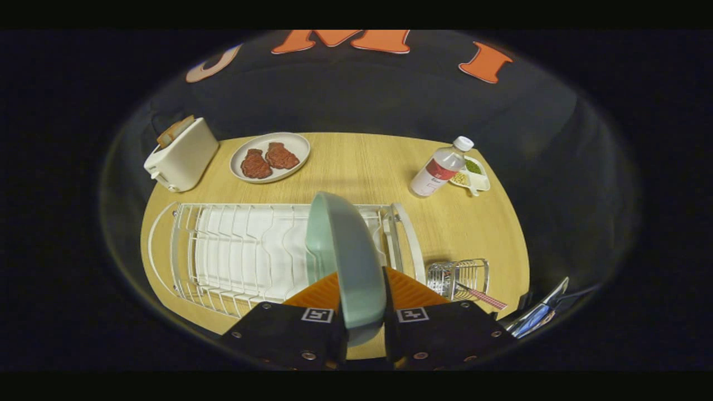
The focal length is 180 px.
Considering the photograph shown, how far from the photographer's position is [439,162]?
281mm

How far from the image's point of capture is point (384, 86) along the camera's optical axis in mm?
360

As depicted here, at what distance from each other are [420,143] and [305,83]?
375 millimetres

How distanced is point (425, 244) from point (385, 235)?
87 millimetres

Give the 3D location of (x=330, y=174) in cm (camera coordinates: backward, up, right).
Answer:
(-38.4, 8.3, -6.8)

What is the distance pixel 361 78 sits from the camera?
33.8cm

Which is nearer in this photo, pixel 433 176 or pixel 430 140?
pixel 433 176

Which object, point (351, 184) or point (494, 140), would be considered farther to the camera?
point (494, 140)

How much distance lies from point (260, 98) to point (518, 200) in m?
1.17

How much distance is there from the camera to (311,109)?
1.378 feet

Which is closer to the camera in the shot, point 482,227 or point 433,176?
point 433,176

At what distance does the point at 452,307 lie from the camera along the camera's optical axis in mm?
70

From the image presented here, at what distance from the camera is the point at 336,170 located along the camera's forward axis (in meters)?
0.39

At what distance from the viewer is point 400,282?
4.30 inches

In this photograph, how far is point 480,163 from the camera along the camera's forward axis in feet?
1.53

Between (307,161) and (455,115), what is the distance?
1.507ft

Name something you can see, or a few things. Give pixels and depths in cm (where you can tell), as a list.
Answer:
- spoon (482, 296)
- round wooden tabletop (356, 167): 40.6 cm
- small wire basket (458, 277)
- pale green plate (345, 250)
- small sectioned dish (474, 178): 43.3 cm
- bottle (440, 170): 28.9 cm

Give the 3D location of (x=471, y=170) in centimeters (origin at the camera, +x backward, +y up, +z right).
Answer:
(-44.8, 12.2, 31.4)
